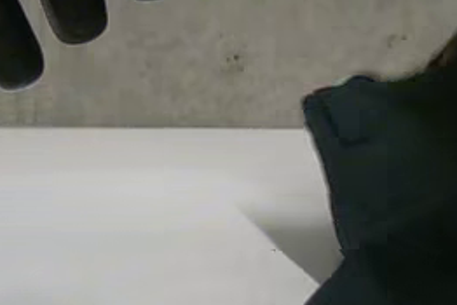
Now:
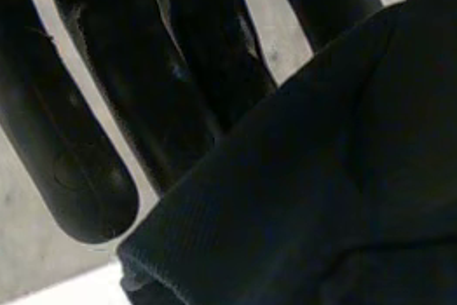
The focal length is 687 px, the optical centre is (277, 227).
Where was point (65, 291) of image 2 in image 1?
out of view
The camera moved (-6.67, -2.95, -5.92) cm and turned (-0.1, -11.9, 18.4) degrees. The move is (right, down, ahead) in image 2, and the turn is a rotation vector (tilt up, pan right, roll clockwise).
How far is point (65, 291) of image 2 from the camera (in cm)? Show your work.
Same point in image 1: out of view, so can't triangulate
Estimated depth ≈ 67.3 cm
